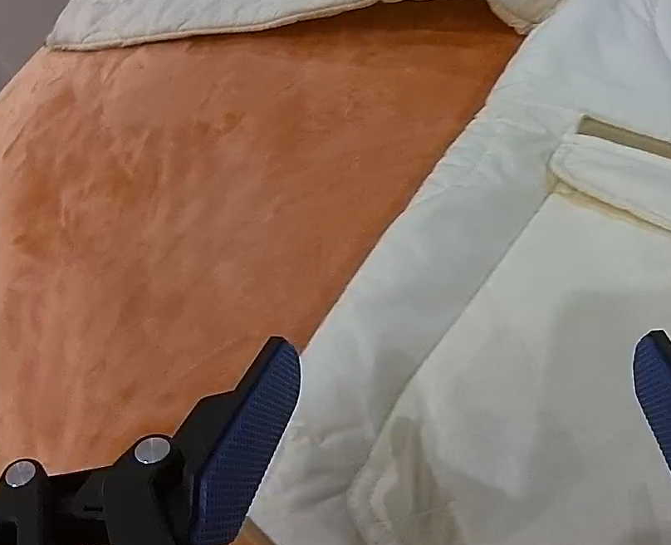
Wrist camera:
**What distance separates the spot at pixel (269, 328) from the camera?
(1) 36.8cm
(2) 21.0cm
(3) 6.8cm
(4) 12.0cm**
2

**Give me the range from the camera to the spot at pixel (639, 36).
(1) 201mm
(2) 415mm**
1

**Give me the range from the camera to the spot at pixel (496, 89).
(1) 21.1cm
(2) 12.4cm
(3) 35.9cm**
1

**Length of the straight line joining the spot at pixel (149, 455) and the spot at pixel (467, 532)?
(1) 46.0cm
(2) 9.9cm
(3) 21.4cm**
2

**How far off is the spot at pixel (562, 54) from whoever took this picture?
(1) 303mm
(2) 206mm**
2

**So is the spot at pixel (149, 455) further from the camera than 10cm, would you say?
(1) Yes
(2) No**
2

